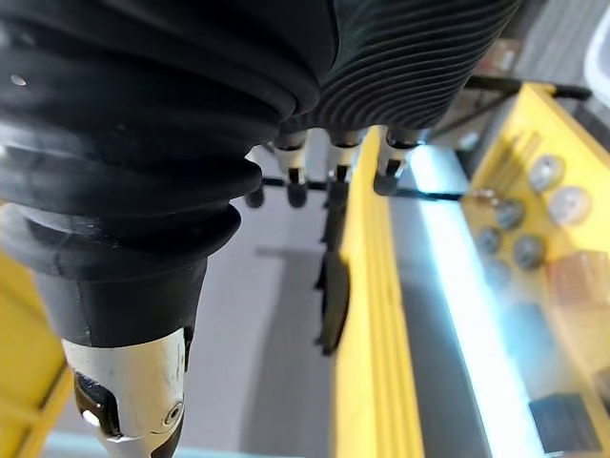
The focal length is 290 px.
- Work out whether point (222, 150) or point (355, 147) is the more distant one.
- I'd go with point (355, 147).
- in the picture how much farther away point (544, 52) is than point (72, 321)
- Around 90.8 cm deeper.
- Compute the depth of point (518, 146) in camera coordinates.
- Maybe 78.6 cm.
- distance from point (544, 52) to point (296, 33)?
- About 139.7 cm apart.
- Estimate how far from the lens point (512, 219) is.
- 77.9 cm or so.
- Can you tell how far point (296, 33) is from the camera?
- Its depth is about 5.2 cm.
